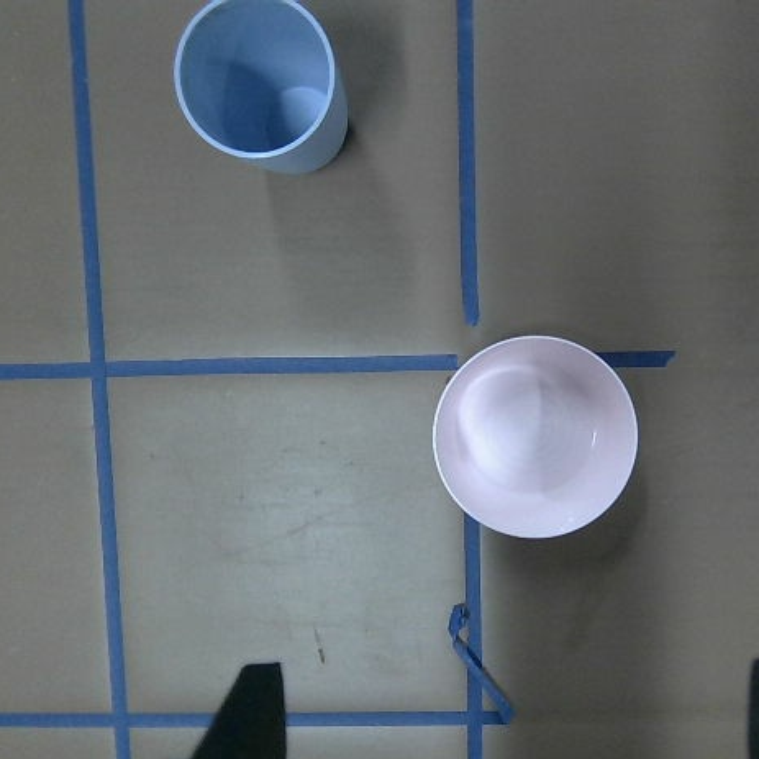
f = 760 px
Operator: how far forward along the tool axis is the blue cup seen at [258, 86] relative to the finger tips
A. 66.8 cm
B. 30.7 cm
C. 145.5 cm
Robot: B
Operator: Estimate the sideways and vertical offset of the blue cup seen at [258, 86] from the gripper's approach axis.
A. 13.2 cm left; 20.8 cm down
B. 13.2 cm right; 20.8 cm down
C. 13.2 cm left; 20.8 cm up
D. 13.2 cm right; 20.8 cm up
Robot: C
